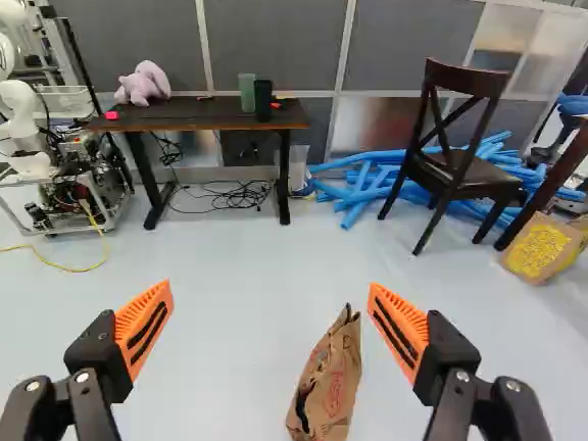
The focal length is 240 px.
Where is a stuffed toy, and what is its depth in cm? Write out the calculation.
Location: (143, 82)
Opposite edges: (114, 94), (166, 76)
Span in the image = sqrt((166 - 114)^2 + (94 - 76)^2) = 55 px
Physical span: about 32.1 cm
Depth = focal length * physical span / span in the image = 240 * 32.1 / 55 = 140.1 cm
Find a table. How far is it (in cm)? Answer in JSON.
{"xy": [196, 113], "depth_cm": 132.8}
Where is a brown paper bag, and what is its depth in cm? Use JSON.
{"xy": [332, 385], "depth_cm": 72.6}
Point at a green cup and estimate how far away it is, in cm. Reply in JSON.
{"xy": [246, 91], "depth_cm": 128.5}
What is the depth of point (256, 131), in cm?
186.0
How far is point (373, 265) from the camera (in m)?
1.39
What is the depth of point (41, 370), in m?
0.95
